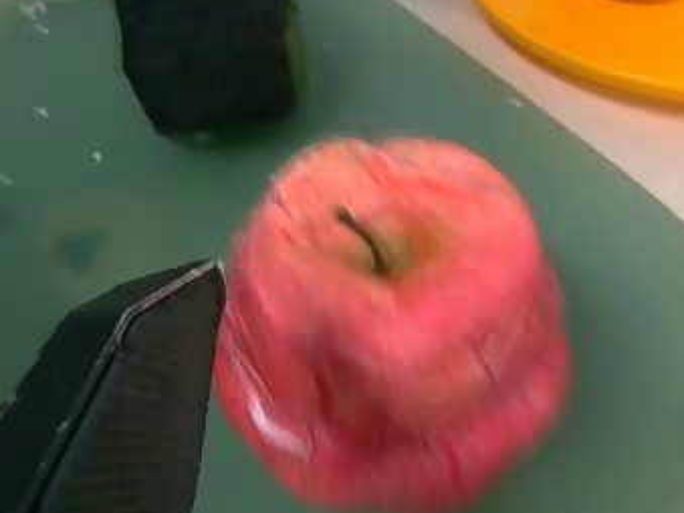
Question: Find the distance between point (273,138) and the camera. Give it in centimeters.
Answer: Roughly 27.5 cm from the viewpoint.

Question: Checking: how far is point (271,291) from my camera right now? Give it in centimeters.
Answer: Estimated at 14.4 cm.

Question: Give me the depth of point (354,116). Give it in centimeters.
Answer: It's roughly 28.0 cm from the lens.

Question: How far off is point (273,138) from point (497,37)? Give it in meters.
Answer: Best guess: 0.106 m.

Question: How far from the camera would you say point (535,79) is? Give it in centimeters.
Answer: 29.5 cm from the camera.

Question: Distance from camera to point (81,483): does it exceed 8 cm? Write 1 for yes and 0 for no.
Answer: 0

